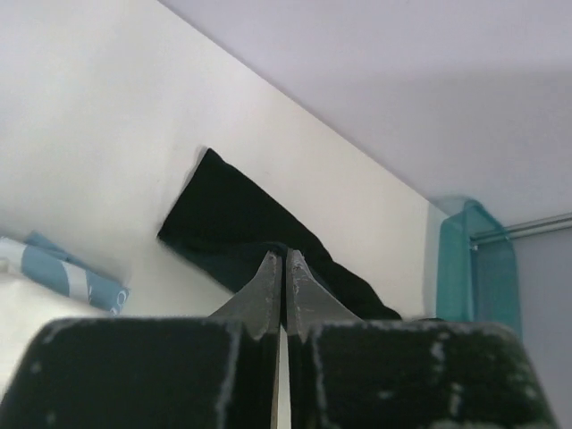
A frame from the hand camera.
Depth to point column 507, row 167, please. (Unit: cm) No need to be exact.
=> I'd estimate 73 centimetres.
How far apart are point column 99, row 231 and point column 553, row 177 in real space, point to point? (Unit: cm) No need to be exact.
=> 85 centimetres or so.
Is point column 99, row 231 farther from the camera than point column 387, row 147, or is it the other way around?
=> Point column 387, row 147, I'd say.
